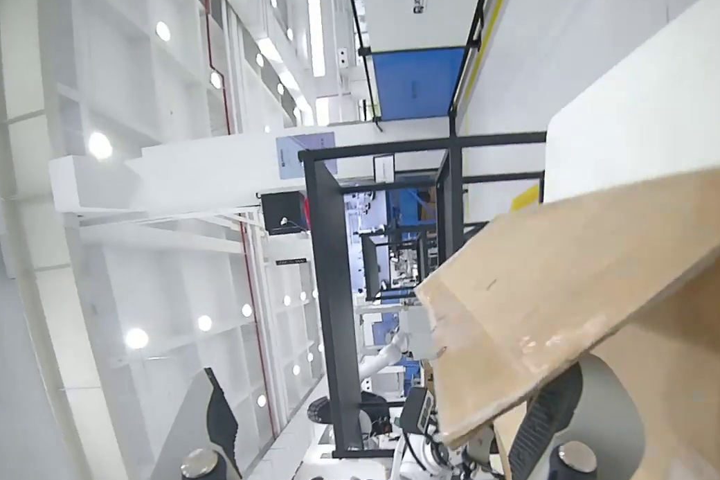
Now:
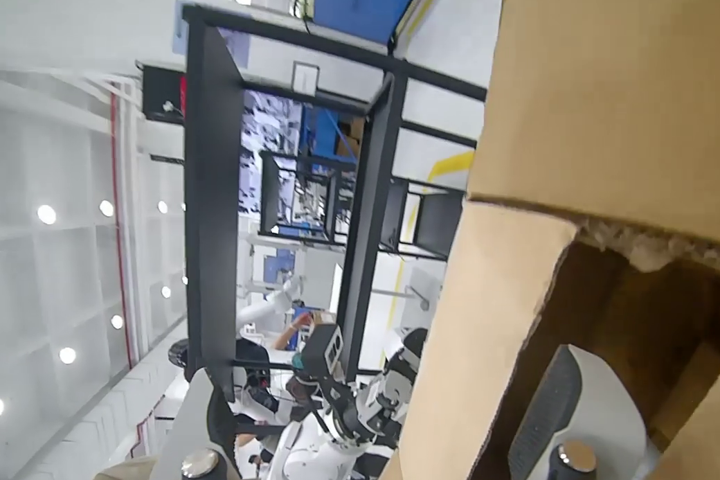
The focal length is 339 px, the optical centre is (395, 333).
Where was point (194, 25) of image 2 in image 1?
[307, 163]
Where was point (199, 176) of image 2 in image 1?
[323, 263]
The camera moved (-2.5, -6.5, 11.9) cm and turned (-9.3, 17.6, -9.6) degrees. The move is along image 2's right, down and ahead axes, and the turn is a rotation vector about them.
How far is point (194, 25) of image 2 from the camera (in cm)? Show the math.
Match in image 1: (307, 163)
Lens distortion: too large to triangulate
Depth: about 48.6 cm
